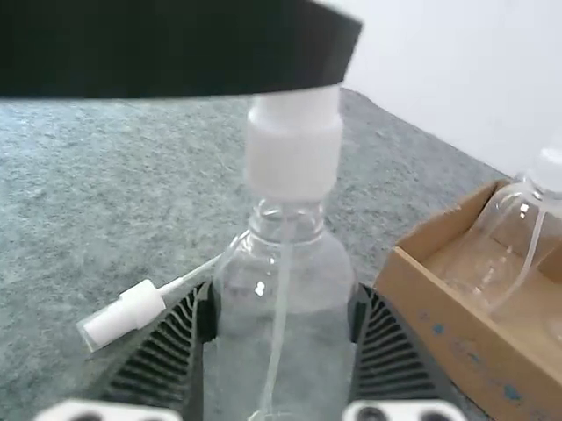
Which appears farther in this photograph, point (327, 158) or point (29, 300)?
point (29, 300)

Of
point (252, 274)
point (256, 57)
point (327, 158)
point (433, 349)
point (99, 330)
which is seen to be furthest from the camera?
point (433, 349)

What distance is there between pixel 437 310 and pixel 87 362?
7.41 inches

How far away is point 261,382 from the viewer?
0.130 metres

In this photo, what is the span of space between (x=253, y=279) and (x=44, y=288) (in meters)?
0.182

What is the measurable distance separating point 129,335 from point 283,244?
0.154m

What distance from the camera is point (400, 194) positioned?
377mm

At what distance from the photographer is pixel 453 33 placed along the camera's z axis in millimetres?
433

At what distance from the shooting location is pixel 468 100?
44.8 cm

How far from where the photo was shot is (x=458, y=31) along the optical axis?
429mm

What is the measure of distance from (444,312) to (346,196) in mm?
158

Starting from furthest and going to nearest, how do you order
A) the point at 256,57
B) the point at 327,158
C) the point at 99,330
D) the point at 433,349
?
the point at 433,349 → the point at 99,330 → the point at 327,158 → the point at 256,57

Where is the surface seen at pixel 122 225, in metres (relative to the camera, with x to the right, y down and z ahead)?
(-0.116, 0.010, 0.278)

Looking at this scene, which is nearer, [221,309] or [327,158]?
[327,158]

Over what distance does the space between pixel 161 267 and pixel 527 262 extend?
0.740 ft

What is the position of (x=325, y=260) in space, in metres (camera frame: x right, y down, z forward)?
(0.010, 0.014, 0.110)

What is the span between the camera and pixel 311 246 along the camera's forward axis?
106 mm

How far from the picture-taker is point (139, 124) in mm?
379

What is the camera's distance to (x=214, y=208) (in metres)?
0.310

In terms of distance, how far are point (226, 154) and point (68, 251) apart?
0.162 meters

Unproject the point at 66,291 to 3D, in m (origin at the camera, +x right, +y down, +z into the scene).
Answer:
(-0.130, 0.047, 0.231)

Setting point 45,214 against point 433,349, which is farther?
point 45,214

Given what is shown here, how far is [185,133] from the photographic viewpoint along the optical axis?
38.4 cm
